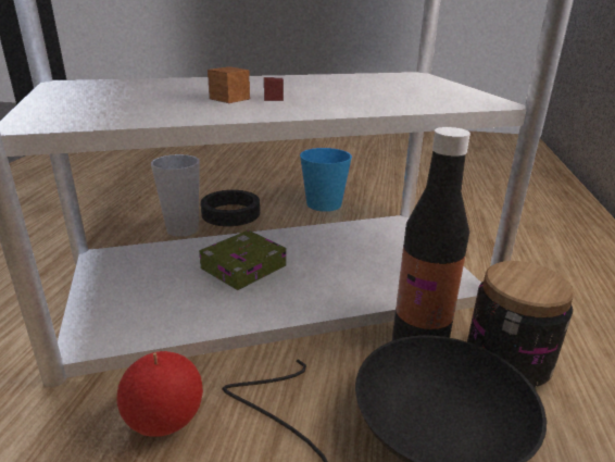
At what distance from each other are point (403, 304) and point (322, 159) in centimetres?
42.7

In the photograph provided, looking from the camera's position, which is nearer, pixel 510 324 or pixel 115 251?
pixel 510 324

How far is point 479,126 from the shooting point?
1.572 feet

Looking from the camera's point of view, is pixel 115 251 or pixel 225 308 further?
pixel 115 251

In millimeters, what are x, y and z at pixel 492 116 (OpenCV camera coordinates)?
(182, -112, 478)

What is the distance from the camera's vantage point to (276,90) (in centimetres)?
49.0

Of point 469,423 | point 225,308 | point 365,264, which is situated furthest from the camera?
point 365,264

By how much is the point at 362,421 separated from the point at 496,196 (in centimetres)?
61.3

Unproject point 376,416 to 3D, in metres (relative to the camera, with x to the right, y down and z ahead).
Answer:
(0.059, 0.159, 0.416)

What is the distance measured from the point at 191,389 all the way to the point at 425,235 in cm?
24.2

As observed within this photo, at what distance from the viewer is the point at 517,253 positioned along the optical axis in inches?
27.97

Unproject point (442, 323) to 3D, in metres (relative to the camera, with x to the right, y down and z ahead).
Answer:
(0.135, 0.092, 0.484)

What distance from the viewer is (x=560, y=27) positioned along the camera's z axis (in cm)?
44.5

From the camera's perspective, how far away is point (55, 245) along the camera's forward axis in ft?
2.328

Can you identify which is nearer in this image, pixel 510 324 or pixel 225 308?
pixel 510 324

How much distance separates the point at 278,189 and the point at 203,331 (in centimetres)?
44.6

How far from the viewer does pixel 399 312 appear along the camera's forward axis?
1.644 feet

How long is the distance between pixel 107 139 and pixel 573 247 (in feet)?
2.173

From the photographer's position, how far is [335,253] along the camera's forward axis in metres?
0.667

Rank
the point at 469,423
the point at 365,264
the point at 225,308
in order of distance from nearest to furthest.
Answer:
the point at 469,423 < the point at 225,308 < the point at 365,264

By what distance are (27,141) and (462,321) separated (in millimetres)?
467

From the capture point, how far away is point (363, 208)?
84.8 centimetres

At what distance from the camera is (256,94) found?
1.720ft
